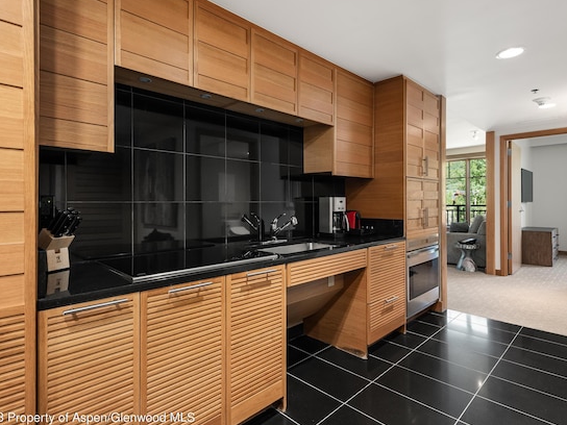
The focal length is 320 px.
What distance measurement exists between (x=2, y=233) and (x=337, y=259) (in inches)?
67.5

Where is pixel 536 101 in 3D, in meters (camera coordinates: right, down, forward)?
(2.94, -1.29, 3.61)

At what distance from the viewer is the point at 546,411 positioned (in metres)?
1.75

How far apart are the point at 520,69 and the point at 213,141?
8.95 ft

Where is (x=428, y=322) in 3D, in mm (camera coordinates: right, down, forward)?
(1460, 1102, 3150)

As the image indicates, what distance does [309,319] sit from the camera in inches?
113

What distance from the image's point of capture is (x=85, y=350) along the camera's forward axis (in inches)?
46.9

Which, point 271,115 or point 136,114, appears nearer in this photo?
point 136,114

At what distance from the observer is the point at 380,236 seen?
2842mm

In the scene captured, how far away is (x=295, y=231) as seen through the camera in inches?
115

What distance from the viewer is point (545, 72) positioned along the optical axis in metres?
2.81

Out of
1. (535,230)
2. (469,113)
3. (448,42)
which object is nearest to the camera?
(448,42)

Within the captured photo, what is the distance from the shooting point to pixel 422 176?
3.10 meters

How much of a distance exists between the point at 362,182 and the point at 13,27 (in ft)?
8.88

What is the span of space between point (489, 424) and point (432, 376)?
1.60 ft

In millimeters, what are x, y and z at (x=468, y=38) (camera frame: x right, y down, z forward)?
(1303, -1226, 2213)

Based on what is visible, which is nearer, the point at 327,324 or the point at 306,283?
the point at 306,283

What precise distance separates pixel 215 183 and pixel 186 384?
1304 mm

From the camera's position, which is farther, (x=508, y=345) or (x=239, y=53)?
(x=508, y=345)

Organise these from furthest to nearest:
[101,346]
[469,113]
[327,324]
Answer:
1. [469,113]
2. [327,324]
3. [101,346]

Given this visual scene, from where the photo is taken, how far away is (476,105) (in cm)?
383

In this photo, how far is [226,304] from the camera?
1585 millimetres

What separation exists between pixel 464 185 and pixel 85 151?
8154 mm
